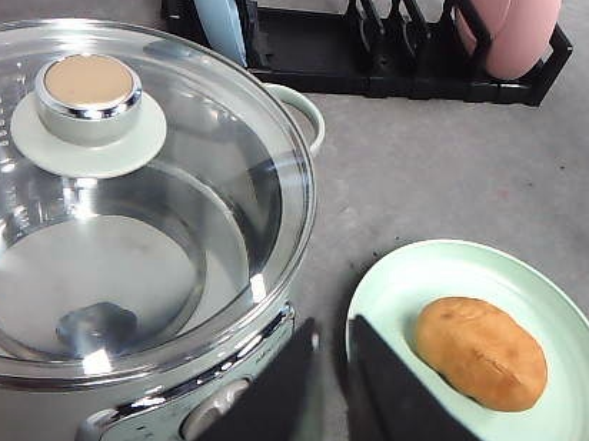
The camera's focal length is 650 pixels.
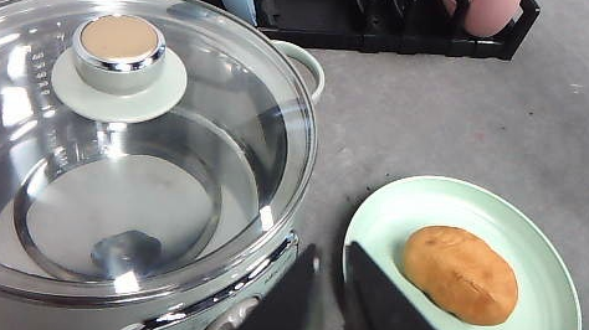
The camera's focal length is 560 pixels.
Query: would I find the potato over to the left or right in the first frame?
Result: right
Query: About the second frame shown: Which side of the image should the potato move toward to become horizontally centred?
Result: left
